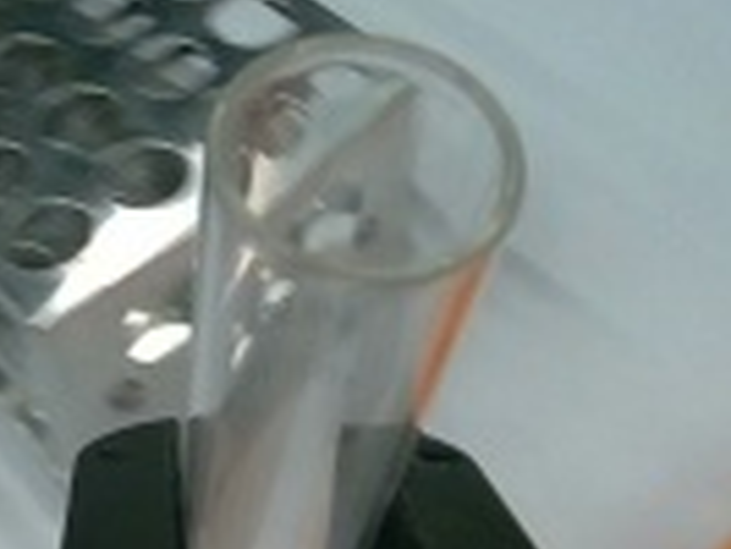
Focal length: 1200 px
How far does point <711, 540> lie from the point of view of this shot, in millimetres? about 274mm
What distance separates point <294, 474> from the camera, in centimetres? about 7.6cm
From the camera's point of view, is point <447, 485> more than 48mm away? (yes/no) yes
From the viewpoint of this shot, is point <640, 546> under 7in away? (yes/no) no
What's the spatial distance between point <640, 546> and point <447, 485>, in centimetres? about 19.6cm
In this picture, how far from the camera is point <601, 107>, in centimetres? about 36.8cm
